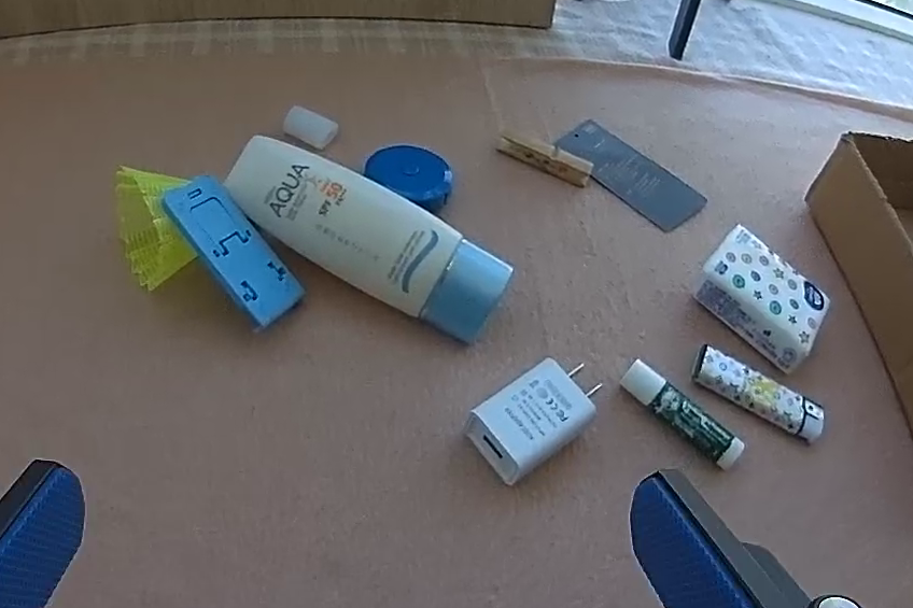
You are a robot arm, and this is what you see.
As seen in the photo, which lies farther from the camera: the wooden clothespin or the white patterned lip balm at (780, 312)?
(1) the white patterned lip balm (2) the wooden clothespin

2

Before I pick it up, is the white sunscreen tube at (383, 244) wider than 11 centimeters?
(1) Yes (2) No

2

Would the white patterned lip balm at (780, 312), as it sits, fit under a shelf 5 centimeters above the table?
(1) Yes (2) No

1

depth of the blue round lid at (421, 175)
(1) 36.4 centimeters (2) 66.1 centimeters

1

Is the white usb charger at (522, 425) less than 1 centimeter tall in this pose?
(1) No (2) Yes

1

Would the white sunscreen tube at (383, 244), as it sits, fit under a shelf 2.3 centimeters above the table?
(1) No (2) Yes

1

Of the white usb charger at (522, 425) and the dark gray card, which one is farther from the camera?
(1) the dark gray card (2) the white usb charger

1

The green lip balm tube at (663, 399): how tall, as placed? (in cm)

1.6 centimeters.

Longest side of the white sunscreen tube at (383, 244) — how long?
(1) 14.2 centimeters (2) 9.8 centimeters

1

